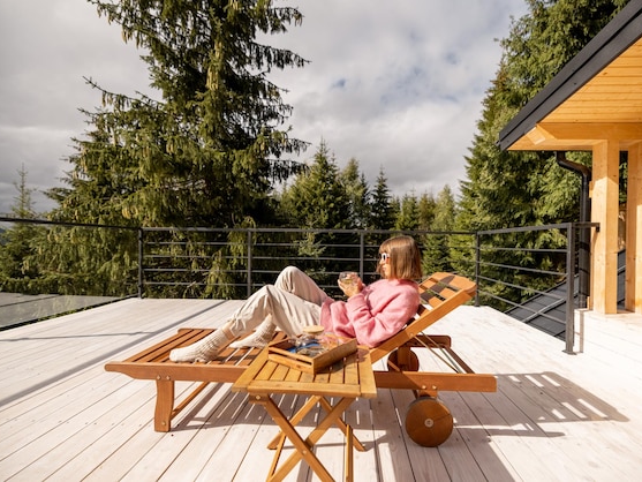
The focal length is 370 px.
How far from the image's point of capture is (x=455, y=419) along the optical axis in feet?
6.07

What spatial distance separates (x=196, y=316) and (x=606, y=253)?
13.0 ft

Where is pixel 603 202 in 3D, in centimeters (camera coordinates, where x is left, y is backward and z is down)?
(-225, -284, -31)

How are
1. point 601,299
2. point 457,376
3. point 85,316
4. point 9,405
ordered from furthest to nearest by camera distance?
1. point 85,316
2. point 601,299
3. point 9,405
4. point 457,376

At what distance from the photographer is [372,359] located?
1633 millimetres

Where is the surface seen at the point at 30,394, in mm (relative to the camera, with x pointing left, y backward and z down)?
(1652, -2155, 877)

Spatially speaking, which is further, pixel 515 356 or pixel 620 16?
pixel 515 356

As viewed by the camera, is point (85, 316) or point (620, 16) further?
point (85, 316)

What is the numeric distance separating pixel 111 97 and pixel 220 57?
238cm

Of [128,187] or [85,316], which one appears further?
[128,187]

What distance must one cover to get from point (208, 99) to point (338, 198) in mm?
9858

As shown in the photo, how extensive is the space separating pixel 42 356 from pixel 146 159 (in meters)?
5.22

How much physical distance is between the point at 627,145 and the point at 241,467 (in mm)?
3601

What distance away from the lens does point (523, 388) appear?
87.6 inches

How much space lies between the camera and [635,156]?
286 centimetres

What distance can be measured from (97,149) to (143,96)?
1.51 m

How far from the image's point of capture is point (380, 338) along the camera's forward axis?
5.60ft

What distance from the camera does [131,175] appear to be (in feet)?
25.4

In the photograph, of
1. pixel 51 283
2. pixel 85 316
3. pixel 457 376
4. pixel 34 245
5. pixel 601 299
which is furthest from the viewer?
pixel 51 283

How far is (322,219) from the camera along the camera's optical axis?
16556 millimetres

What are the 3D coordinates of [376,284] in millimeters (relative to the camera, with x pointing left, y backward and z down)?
(-306, -2006, 237)

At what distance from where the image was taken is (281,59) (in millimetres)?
8571

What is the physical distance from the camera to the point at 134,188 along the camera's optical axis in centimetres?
856
